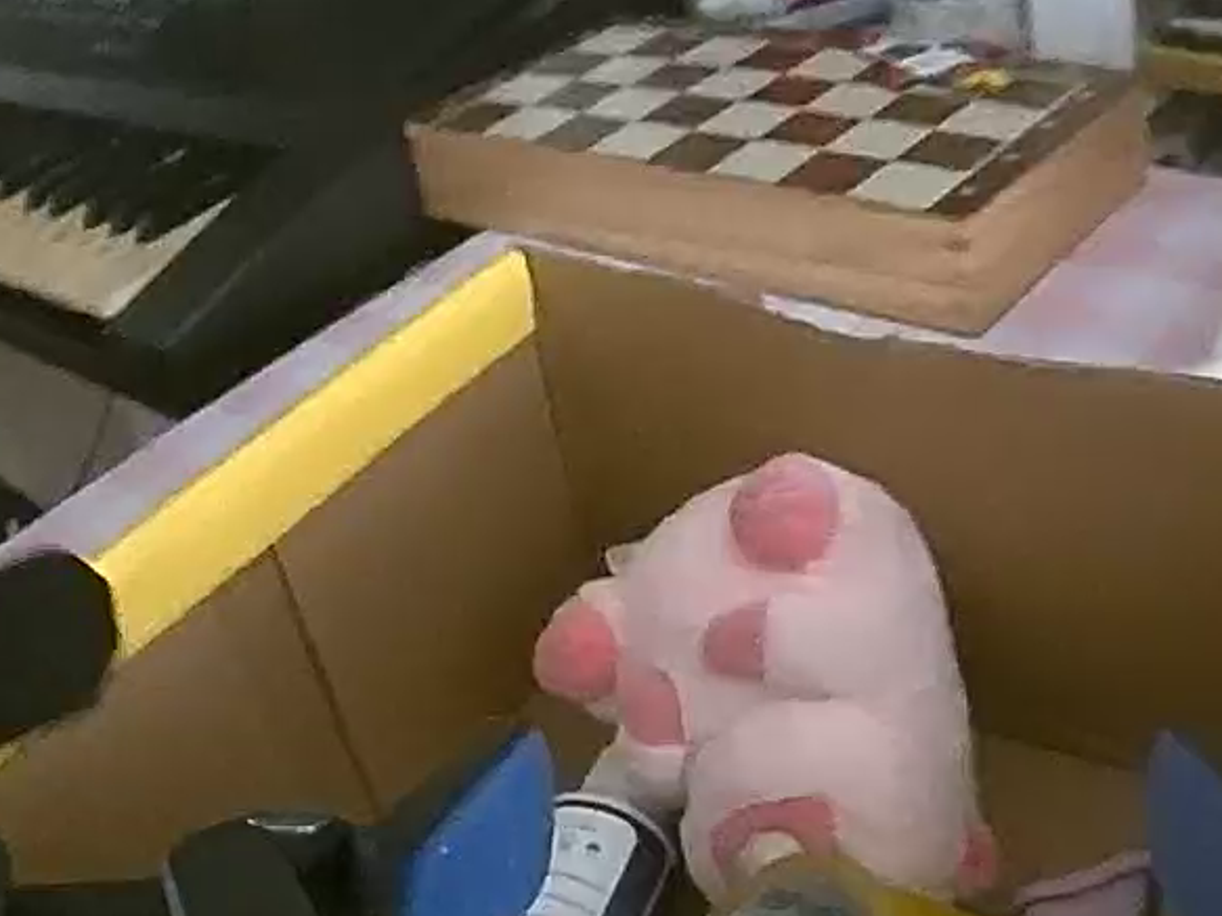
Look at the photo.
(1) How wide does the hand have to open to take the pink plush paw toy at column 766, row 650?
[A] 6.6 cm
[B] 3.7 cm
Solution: A
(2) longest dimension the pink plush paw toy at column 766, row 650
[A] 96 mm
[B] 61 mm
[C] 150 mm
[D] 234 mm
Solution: A
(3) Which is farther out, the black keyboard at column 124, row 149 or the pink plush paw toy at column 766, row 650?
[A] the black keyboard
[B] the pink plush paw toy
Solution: A
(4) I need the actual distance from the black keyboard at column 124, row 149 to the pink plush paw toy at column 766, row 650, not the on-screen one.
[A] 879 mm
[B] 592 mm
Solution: B
